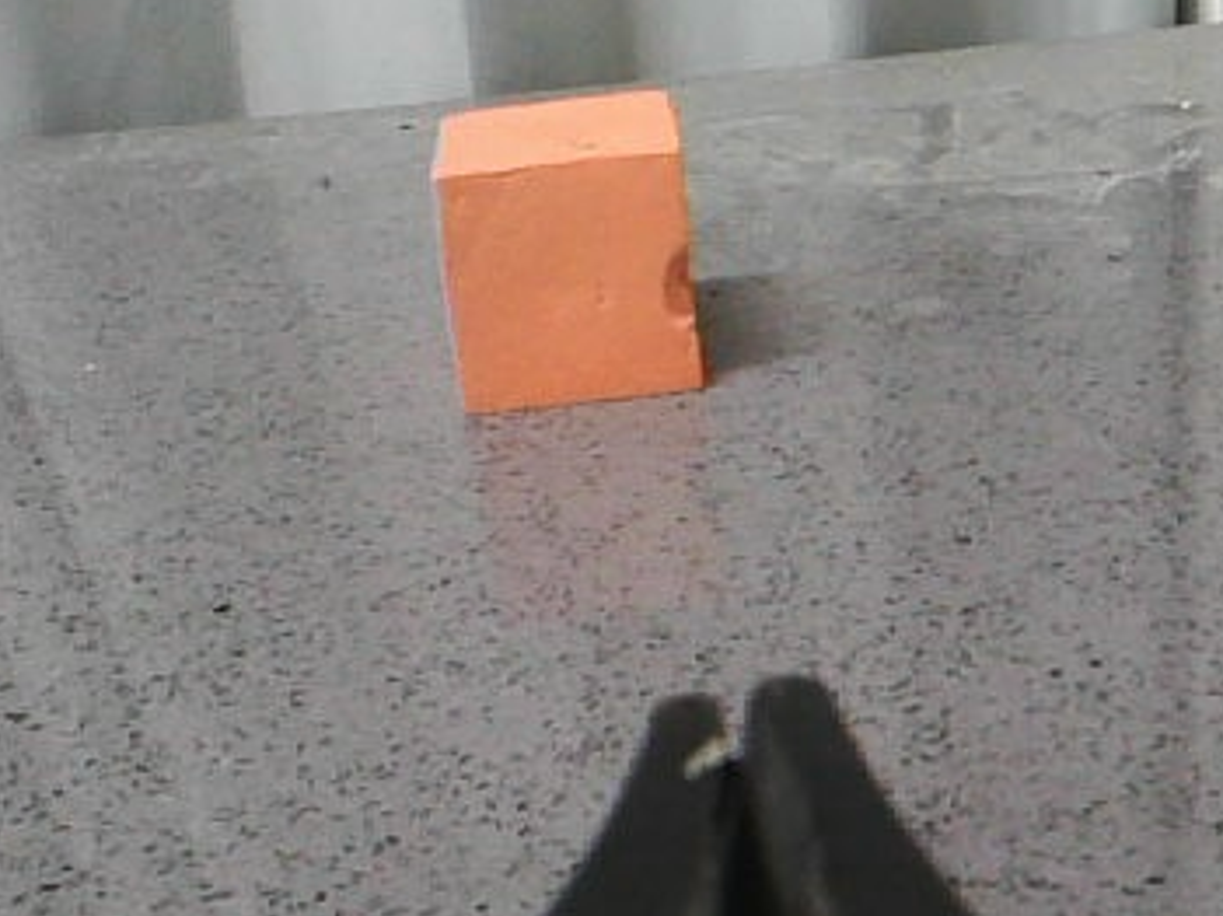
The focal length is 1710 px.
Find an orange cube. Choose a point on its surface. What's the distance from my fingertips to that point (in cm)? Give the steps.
Where the fingertips would meet: at (768, 816), depth ≈ 11.7 cm
Orange cube: at (564, 253), depth ≈ 39.5 cm
Forward = object depth − fingertip depth = 39.5 − 11.7 = 27.8 cm
Right of the fingertips ≈ -4.6 cm
Down from the fingertips ≈ -5.4 cm
Total distance = √(forward² + right² + down²) = √(27.8² + (-4.6)² + (-5.4)²) = 28.7 cm
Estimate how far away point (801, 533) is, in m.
0.331
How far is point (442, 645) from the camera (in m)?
0.306
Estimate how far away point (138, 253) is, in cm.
56.5
